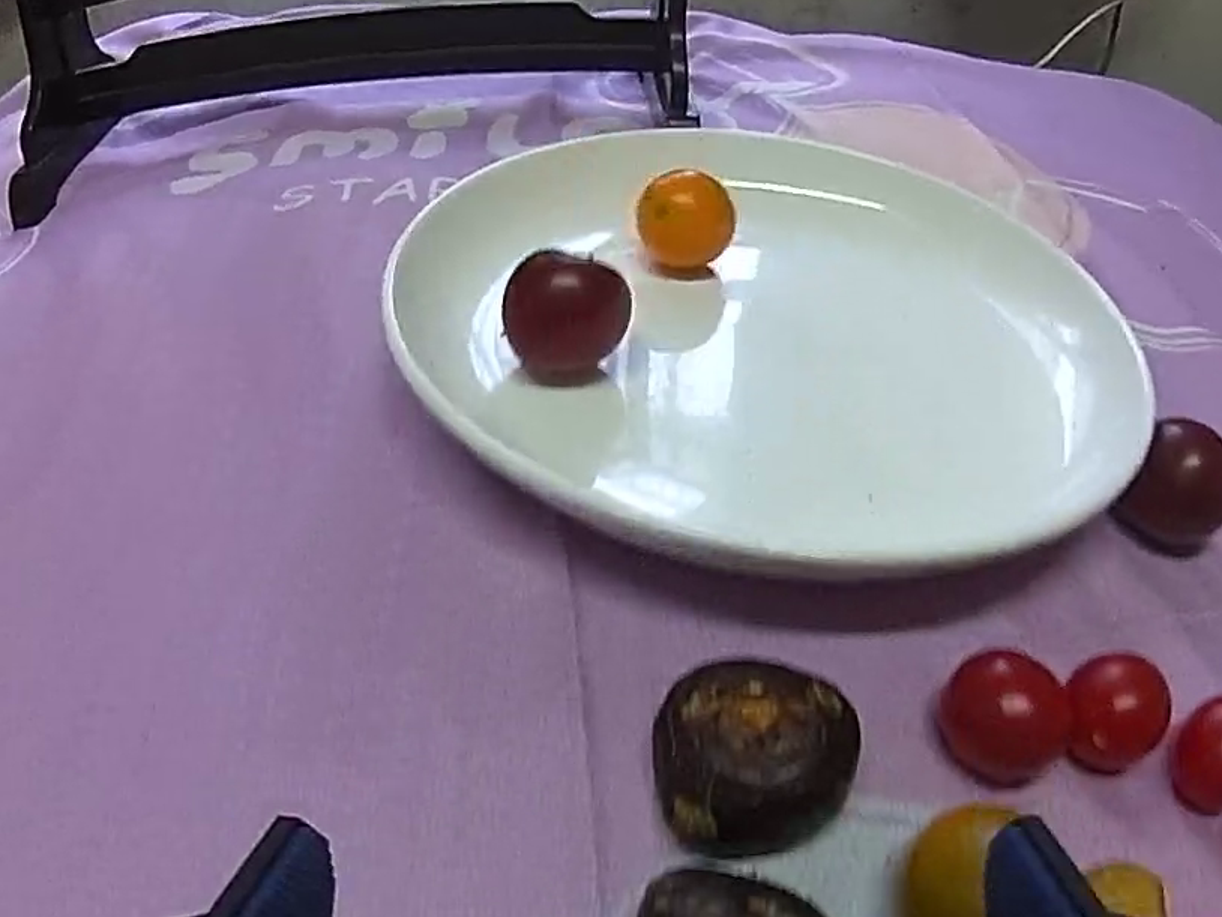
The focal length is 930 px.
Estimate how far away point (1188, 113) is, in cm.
54.2
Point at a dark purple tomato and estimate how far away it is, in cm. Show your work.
Location: (565, 306)
Endpoints: (546, 382), (580, 258)
Span in pixels = sqrt((580 - 546)^2 + (382 - 258)^2) = 129 px
Actual span: about 4.0 cm
Distance from the camera = focal length * actual span / span in pixels = 930 * 4.0 / 129 = 28.8 cm
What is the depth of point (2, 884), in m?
0.169
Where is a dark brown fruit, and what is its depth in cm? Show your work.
Location: (757, 748)
Endpoints: (653, 757), (857, 757)
Span in pixels = 857 - 653 = 204 px
Actual span: about 4.3 cm
Distance from the camera = focal length * actual span / span in pixels = 930 * 4.3 / 204 = 19.6 cm
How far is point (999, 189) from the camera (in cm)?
40.5
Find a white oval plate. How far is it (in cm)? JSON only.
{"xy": [890, 381], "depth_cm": 30.2}
